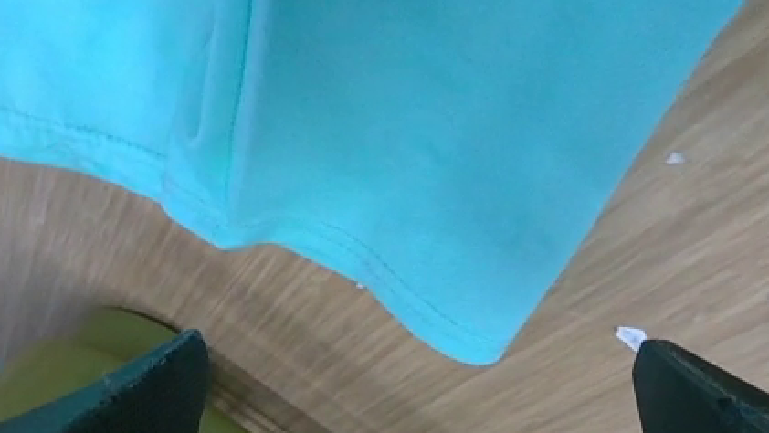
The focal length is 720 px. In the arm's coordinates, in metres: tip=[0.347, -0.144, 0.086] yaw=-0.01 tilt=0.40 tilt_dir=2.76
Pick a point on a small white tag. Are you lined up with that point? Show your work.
Small white tag: at (627, 333)
Where the gripper would land: (523, 166)
Gap right in the picture ≈ 0.038 m
Gap up in the picture ≈ -0.057 m
Picture right, in the arm's axes = (cos(yaw), sin(yaw)) = (cos(-0.01), sin(-0.01)) = (1.000, -0.010)
Picture up, in the arm's axes = (-sin(yaw), cos(yaw)) = (0.010, 1.000)
Move = gap right × picture right + gap up × picture up = 0.038 × (1.000, -0.010) + (-0.057) × (0.010, 1.000) = (0.037, -0.057) m
Target = tip + move = (0.347, -0.144) + (0.037, -0.057) = (0.384, -0.201) m
Length of the move = √(0.037² + (-0.057)²) = 0.068 m
Lined up (within 0.02 m)? 0.068 ≥ 0.02, so no
